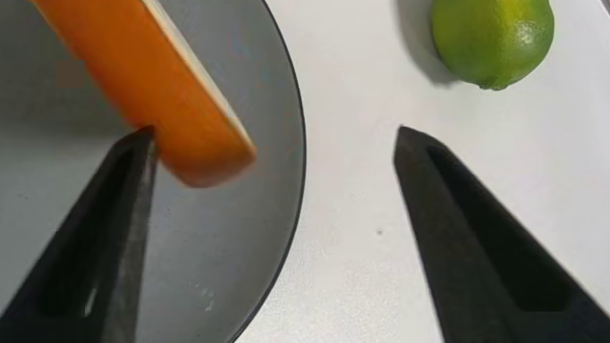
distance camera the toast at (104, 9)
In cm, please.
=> 13.2 centimeters.
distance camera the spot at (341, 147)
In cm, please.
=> 31.4 centimeters.
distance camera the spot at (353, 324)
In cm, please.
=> 30.1 centimeters.
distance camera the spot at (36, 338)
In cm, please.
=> 7.0 centimeters.
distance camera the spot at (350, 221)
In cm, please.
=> 31.0 centimeters.
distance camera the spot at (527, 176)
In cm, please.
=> 40.1 centimeters.
